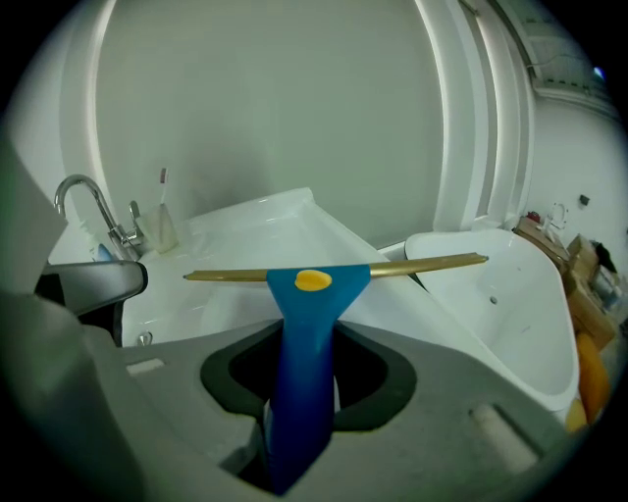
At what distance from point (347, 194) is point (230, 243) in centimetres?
42.3

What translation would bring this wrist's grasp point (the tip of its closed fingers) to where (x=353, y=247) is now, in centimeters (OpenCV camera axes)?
(5.5, -5.7, 6.8)

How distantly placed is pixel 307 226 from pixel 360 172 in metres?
0.356

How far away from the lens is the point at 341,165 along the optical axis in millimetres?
461

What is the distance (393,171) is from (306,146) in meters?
0.356

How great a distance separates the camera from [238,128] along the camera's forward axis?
33.4cm

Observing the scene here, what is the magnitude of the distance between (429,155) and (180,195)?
99.1cm

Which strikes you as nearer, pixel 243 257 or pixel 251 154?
pixel 243 257

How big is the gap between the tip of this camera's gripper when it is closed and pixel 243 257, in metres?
0.191

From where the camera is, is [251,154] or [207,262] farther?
[251,154]

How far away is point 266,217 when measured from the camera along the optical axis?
1.112 feet

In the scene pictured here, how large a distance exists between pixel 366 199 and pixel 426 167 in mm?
353

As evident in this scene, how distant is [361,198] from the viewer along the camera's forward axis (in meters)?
0.537

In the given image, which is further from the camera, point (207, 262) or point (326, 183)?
point (326, 183)

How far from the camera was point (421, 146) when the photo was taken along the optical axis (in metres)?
0.473

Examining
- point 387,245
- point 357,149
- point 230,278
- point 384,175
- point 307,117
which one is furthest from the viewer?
point 387,245

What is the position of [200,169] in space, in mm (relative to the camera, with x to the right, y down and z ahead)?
(-345, -249, 354)

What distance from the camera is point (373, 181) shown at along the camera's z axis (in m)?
0.514

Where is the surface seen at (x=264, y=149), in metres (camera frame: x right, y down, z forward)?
(-0.149, -0.304, 0.383)

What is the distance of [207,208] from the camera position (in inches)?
16.15

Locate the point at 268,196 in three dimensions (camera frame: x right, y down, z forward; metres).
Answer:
(-0.111, -0.131, 0.340)

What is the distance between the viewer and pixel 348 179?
0.491 m

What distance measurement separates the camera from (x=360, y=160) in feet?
1.524

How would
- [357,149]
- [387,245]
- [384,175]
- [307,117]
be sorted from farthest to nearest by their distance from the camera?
[387,245] > [384,175] > [357,149] > [307,117]

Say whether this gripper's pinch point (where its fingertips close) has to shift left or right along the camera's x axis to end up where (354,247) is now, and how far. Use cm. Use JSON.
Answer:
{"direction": "right", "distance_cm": 5.6}

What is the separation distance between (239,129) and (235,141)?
1.50 inches
